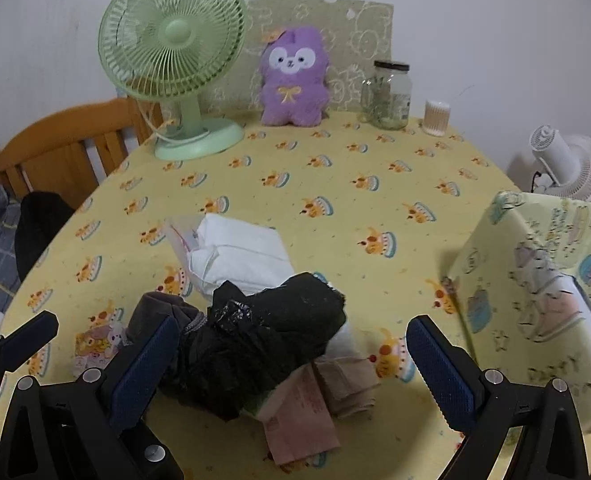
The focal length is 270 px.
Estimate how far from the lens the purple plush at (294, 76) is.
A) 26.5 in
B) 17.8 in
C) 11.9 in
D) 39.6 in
B)
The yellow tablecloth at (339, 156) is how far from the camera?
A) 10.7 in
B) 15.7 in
B)
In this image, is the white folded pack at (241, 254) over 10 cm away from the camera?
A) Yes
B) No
A)
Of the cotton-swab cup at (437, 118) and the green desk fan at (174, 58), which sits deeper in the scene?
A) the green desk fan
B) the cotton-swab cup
B)
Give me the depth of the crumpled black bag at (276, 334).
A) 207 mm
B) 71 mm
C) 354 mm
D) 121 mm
D)
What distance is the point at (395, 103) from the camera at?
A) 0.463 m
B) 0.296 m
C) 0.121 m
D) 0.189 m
A)
